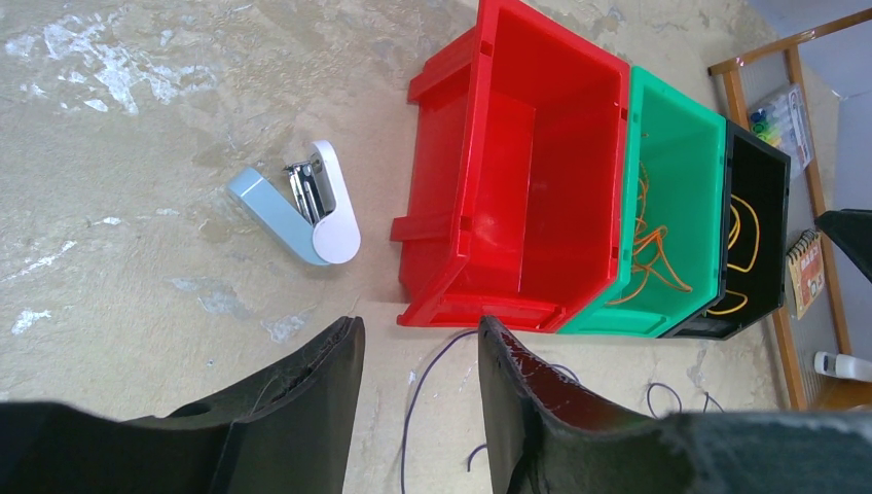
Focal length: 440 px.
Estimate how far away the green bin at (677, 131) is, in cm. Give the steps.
Physical size ≈ 18.2 cm
Edges: (634, 335), (698, 104)
Size in pixels = sqrt((698 - 634)^2 + (335 - 104)^2) = 240 px
Distance from the camera = focal length * physical size / size in pixels = 440 * 18.2 / 240 = 33.4 cm
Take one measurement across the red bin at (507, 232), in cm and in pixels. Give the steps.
Physical size ≈ 12.9 cm
Edges: (415, 160), (621, 173)
Size in pixels = sqrt((621 - 415)^2 + (173 - 160)^2) = 206 px
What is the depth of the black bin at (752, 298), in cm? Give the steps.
Physical size ≈ 18.2 cm
Edges: (716, 338), (774, 148)
Size in pixels = sqrt((774 - 716)^2 + (338 - 148)^2) = 199 px
Distance from the camera = focal length * physical size / size in pixels = 440 * 18.2 / 199 = 40.2 cm
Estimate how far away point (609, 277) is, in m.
0.268
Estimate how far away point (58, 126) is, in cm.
19.3
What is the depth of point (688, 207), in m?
0.352
